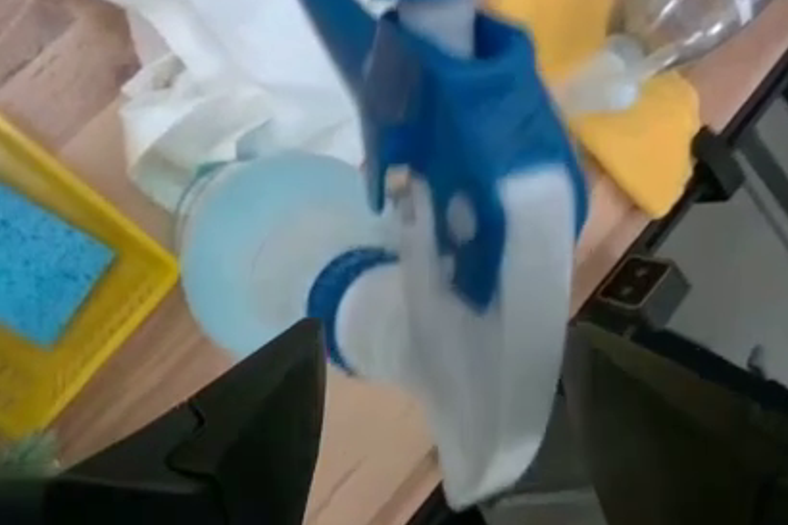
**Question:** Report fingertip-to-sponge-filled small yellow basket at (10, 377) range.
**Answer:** 0.292 meters.

